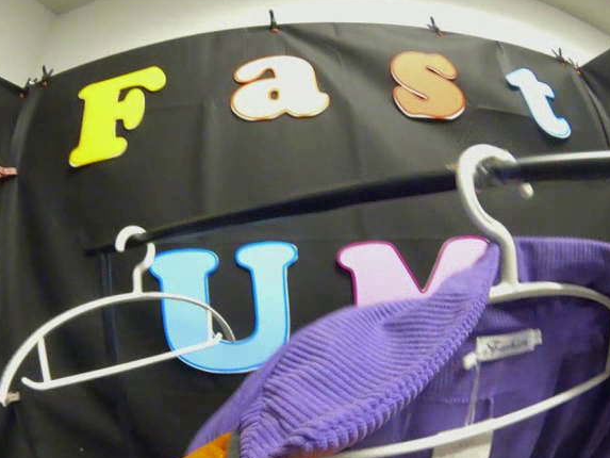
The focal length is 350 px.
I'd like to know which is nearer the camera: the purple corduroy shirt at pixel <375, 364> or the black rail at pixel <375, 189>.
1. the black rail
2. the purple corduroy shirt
2
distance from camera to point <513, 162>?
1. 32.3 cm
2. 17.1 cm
2
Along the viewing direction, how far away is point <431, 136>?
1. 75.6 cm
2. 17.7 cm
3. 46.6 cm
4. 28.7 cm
1
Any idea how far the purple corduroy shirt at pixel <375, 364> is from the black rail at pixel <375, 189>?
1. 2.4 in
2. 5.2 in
2
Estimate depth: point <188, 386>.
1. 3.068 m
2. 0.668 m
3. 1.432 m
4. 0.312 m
2
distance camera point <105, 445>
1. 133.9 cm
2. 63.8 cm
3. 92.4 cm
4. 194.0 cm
2
